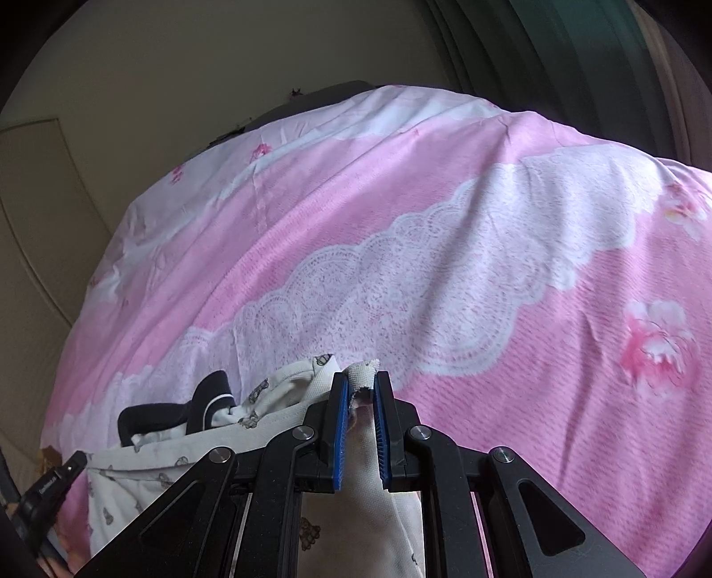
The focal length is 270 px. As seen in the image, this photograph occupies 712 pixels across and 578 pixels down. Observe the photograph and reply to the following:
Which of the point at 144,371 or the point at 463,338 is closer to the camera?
the point at 463,338

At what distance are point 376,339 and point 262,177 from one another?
0.31 m

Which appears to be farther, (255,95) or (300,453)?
(255,95)

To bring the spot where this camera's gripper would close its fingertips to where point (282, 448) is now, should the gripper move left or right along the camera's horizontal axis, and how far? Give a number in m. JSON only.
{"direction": "left", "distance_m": 0.023}

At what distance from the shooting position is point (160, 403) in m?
0.20

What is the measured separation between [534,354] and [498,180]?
142 mm

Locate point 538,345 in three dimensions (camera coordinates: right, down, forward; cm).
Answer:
(9.6, 2.2, 12.4)

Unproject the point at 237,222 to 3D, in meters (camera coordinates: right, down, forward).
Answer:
(-0.163, -0.110, 0.326)

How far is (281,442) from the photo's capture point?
6.9cm

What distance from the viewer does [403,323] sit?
0.522 ft

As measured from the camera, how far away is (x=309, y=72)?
52.96 inches

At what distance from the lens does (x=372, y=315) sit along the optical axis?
16.9 centimetres

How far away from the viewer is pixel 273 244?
9.70 inches

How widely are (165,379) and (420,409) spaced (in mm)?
231

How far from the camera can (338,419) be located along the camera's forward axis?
0.08 metres

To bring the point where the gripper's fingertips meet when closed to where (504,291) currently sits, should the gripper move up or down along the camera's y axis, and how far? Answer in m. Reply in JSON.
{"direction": "up", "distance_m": 0.045}

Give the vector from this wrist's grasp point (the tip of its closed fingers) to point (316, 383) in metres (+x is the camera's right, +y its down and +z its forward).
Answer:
(-0.024, 0.004, 0.009)

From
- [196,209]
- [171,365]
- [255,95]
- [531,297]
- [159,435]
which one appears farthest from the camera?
[255,95]

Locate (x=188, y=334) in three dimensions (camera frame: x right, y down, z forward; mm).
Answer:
(-157, 26, 216)

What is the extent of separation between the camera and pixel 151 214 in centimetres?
47.0

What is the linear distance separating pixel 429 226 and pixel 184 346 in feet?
0.77

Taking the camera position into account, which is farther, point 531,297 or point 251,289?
point 251,289

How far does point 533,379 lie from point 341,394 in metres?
0.10

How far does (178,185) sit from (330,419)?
2.104 feet

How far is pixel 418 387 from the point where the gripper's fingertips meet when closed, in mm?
31

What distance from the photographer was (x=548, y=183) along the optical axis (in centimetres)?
16.9

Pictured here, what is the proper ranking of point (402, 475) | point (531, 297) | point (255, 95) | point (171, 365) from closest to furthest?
point (402, 475) → point (531, 297) → point (171, 365) → point (255, 95)
